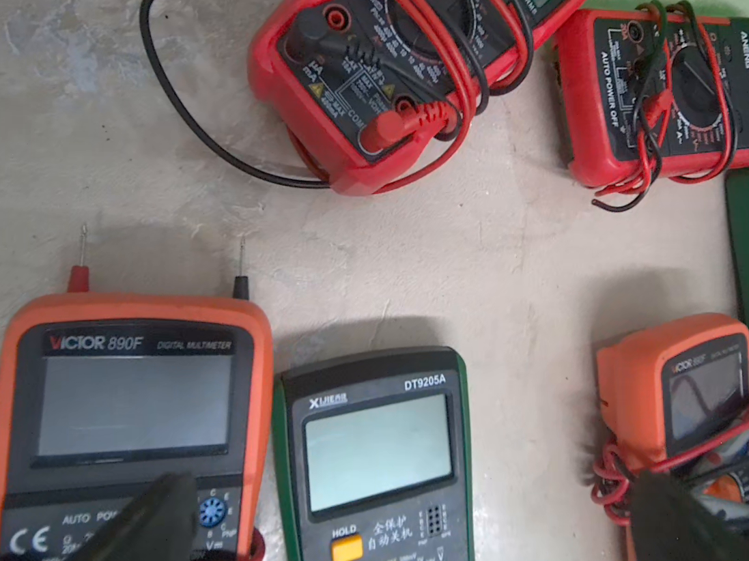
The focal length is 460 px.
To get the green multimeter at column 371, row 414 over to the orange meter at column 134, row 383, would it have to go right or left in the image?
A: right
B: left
B
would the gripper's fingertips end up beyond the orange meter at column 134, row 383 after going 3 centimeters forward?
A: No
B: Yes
A
